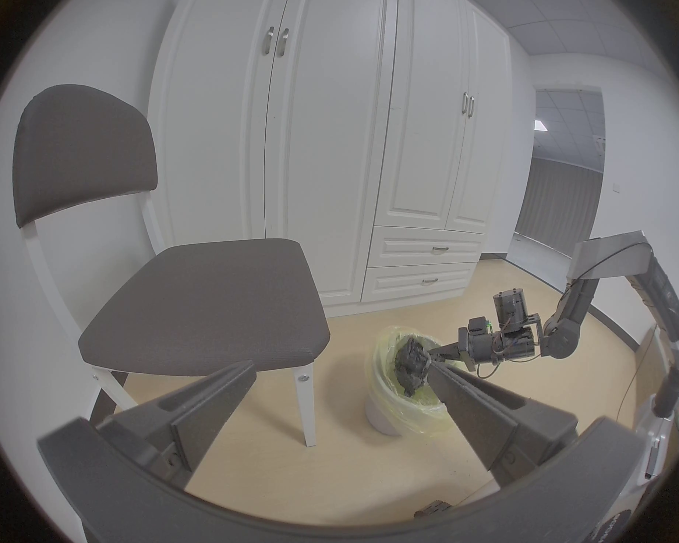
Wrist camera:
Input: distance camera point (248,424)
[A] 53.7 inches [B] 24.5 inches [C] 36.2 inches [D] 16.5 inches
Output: [D]
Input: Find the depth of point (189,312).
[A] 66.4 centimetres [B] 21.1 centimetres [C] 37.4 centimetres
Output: [B]
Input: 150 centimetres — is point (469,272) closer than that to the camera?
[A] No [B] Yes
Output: [B]
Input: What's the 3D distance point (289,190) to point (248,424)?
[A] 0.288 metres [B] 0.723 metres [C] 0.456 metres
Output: [B]
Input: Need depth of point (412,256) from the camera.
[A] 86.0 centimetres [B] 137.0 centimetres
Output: [A]
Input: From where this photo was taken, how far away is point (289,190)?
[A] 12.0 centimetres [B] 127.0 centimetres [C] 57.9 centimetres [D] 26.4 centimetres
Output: [C]
